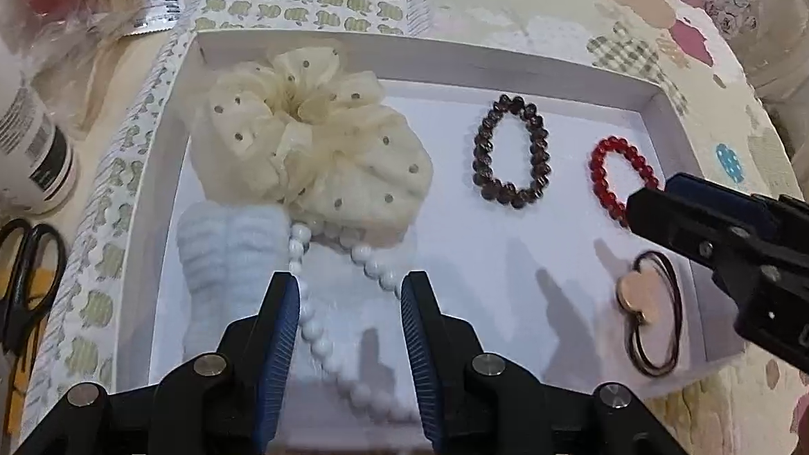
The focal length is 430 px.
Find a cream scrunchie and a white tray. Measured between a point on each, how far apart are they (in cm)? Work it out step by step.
Cream scrunchie: at (300, 134), depth: about 19.0 cm
White tray: at (530, 278), depth: about 20.7 cm
Difference across the image: about 13.9 cm
Depth difference = 20.7 - 19.0 = 1.7 cm
Total distance = sqrt(difference across the image^2 + depth difference^2) = sqrt(13.9^2 + 1.7^2) = 14.0 cm
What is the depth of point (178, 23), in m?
0.284
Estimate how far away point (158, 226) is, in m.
0.192
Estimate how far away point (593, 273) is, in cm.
21.1
